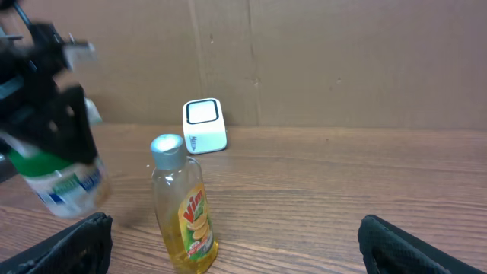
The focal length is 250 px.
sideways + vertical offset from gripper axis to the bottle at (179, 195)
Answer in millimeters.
It's 60 millimeters left and 79 millimeters down.
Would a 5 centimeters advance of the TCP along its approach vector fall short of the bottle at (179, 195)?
yep
